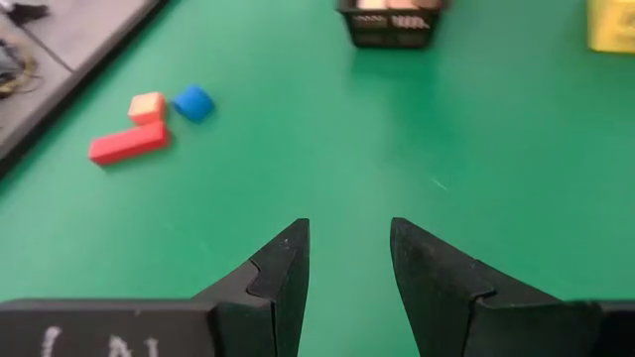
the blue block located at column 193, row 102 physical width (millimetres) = 34
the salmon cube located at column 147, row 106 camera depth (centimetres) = 34.2
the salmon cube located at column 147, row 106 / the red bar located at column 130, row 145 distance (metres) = 0.052
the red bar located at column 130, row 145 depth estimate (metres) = 0.315
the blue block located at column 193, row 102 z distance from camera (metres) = 0.332
